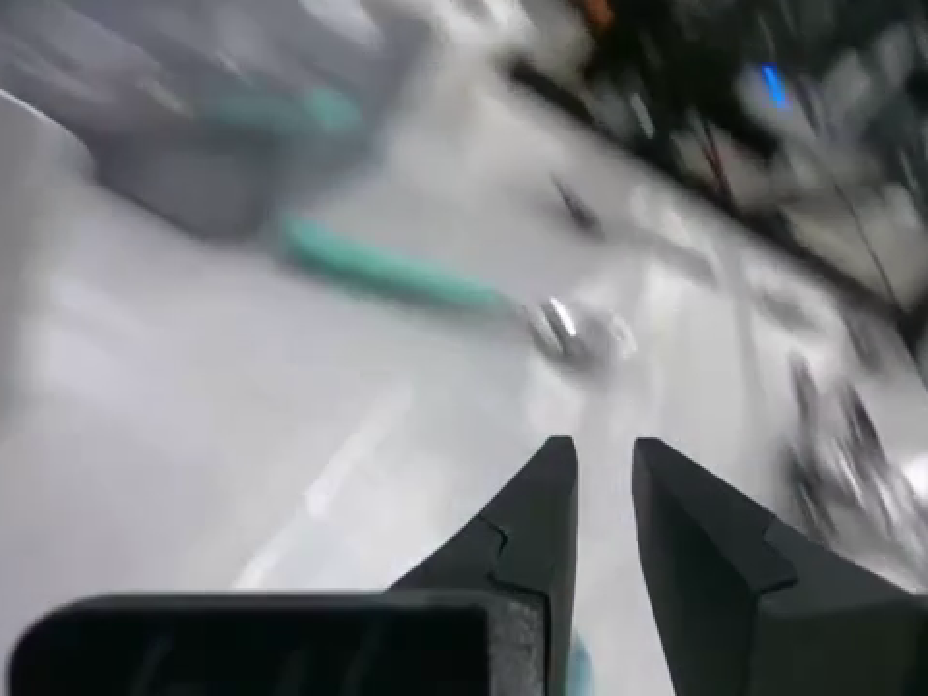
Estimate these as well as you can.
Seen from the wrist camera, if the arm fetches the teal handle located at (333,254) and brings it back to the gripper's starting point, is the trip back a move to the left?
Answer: no
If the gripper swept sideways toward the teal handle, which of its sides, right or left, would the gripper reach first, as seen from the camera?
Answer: right
